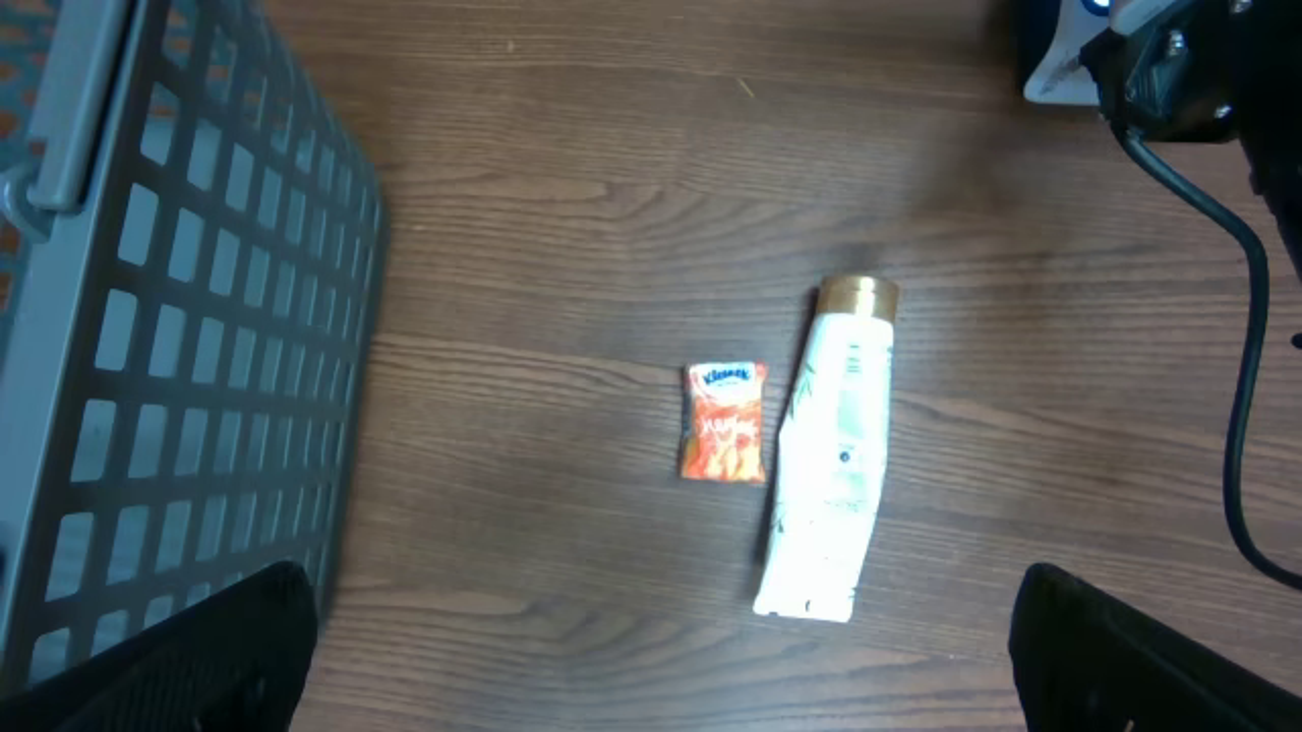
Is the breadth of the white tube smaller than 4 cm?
no
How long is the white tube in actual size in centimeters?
20.8
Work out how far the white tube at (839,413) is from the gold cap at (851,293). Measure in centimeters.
7.6
